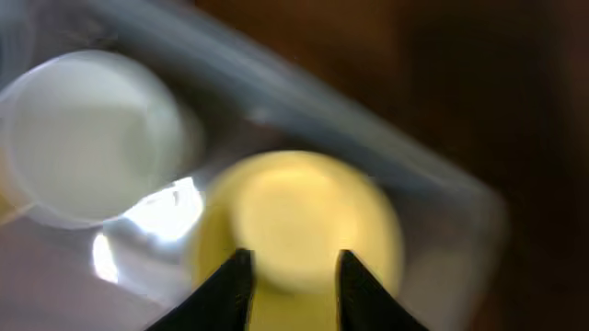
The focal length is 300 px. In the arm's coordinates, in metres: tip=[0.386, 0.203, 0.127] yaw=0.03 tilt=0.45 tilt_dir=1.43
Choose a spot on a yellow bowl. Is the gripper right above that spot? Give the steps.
Yellow bowl: at (304, 221)
Spot straight below the gripper: (278, 215)
Error right in the picture: about 0.019 m
Error up in the picture: about -0.004 m
Picture right, in the arm's axes = (cos(yaw), sin(yaw)) = (cos(0.03), sin(0.03)) = (1.000, 0.030)
Picture up, in the arm's axes = (-sin(yaw), cos(yaw)) = (-0.030, 1.000)
Move = error right * picture right + error up * picture up = 0.019 * (1.000, 0.030) + (-0.004) * (-0.030, 1.000) = (0.019, -0.003) m
Target = tip + move = (0.386, 0.203) + (0.019, -0.003) = (0.405, 0.200) m
Distance to move = sqrt(0.019^2 + (-0.003)^2) = 0.019 m
Lined up (within 0.02 m)? 0.019 < 0.02, so yes
